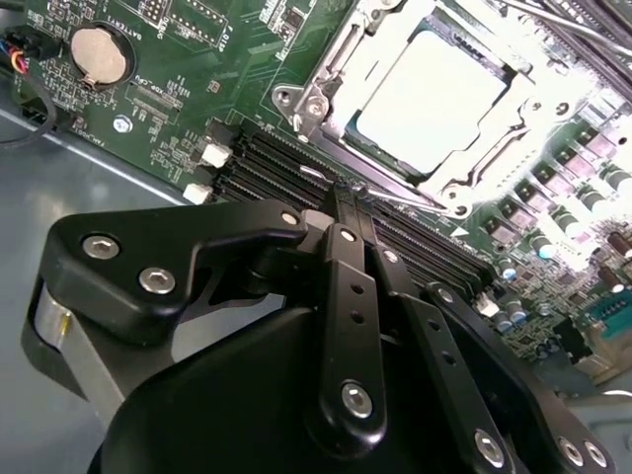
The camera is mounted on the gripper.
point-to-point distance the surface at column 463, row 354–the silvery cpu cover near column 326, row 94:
102 mm
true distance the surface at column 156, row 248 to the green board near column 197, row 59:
100 mm
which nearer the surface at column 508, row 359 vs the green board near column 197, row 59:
the surface at column 508, row 359
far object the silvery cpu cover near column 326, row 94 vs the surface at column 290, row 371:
the silvery cpu cover near column 326, row 94
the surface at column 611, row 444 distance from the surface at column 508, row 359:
120 mm
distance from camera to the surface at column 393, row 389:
78 mm
